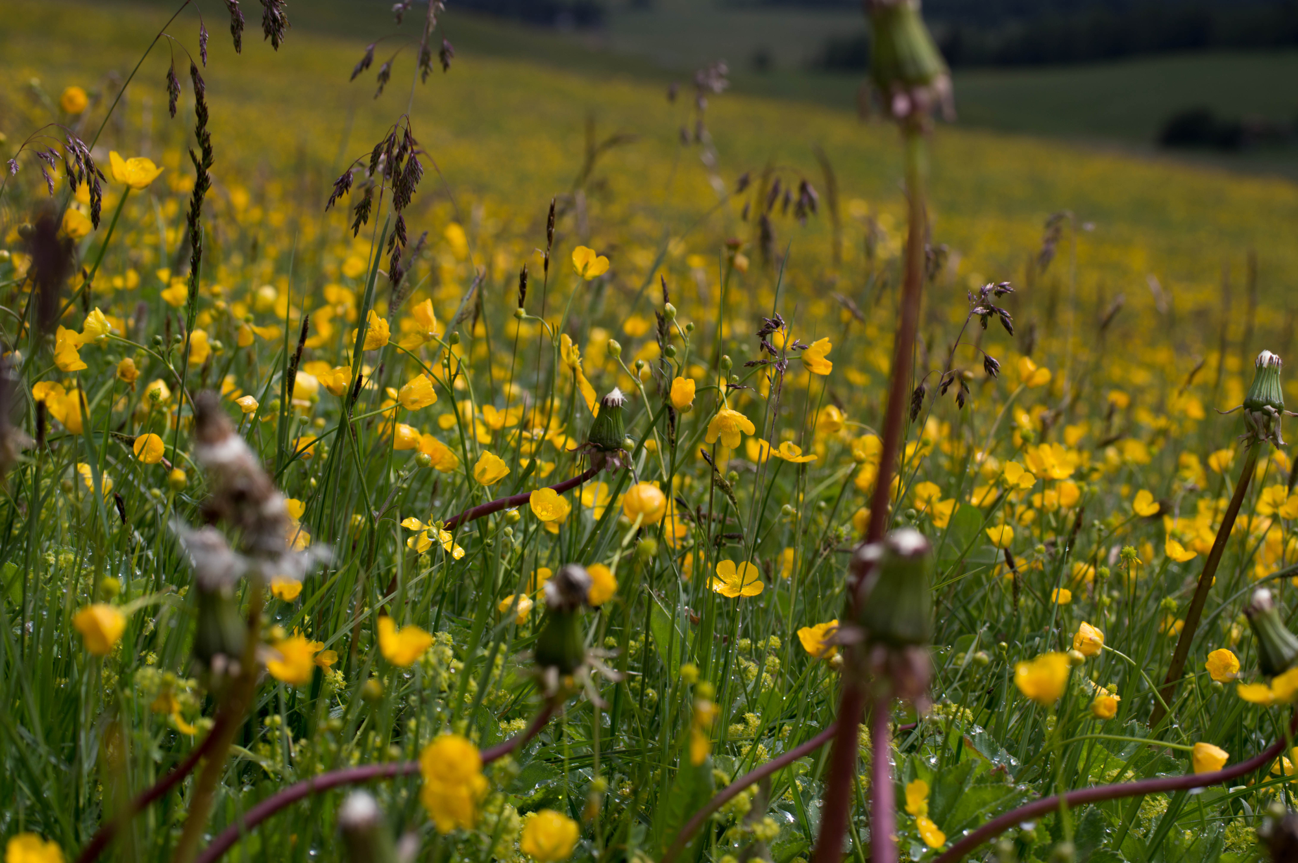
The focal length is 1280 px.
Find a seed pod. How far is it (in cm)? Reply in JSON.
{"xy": [901, 592], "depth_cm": 20.8}
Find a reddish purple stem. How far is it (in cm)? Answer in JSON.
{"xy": [516, 499], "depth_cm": 33.5}
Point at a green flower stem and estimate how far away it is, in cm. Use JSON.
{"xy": [1203, 588], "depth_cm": 37.4}
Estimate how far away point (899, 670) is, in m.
0.210
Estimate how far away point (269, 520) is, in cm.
19.7
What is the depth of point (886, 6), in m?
0.207
